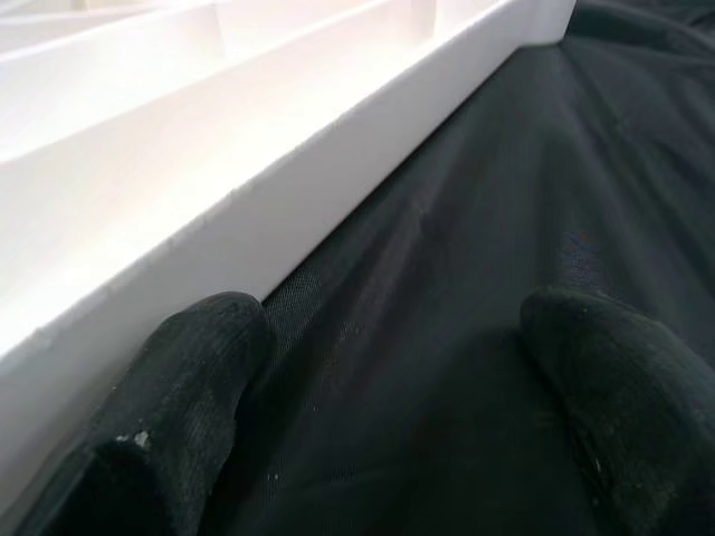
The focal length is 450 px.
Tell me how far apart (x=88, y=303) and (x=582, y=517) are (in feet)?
0.283

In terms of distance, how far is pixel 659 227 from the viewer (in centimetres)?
14.8

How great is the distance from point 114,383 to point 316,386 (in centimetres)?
4.1

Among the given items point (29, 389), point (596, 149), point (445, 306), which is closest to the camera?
point (29, 389)

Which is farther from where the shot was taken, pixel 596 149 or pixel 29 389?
pixel 596 149

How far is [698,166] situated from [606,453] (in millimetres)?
157

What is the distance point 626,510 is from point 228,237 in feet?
0.262

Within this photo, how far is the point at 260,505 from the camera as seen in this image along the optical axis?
0.261 feet

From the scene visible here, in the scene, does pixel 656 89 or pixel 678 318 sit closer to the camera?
pixel 678 318

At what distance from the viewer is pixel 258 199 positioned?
0.092 m

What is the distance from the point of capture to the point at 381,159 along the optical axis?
148 millimetres

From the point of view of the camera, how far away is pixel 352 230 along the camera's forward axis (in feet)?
0.447

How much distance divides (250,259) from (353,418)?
41 mm

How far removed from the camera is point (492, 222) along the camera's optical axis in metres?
0.142

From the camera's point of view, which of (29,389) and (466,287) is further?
(466,287)

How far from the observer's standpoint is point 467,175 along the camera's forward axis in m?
0.162

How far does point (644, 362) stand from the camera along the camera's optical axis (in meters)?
0.066

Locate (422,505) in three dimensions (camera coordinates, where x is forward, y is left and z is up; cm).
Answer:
(8.0, -1.2, -4.3)

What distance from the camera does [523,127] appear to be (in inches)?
7.73

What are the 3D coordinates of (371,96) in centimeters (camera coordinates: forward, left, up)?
(12.3, -0.4, 4.5)

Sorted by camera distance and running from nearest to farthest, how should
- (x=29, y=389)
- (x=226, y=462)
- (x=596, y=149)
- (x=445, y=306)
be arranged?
(x=29, y=389) → (x=226, y=462) → (x=445, y=306) → (x=596, y=149)

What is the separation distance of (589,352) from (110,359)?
0.079 meters

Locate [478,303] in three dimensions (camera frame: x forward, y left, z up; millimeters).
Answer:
(118, -32, -11)
